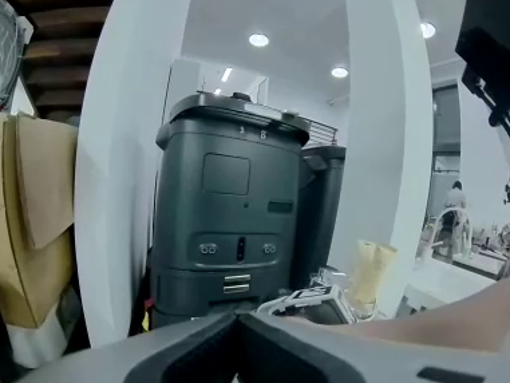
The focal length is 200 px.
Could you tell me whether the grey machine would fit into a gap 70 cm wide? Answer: yes
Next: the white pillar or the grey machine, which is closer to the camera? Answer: the white pillar
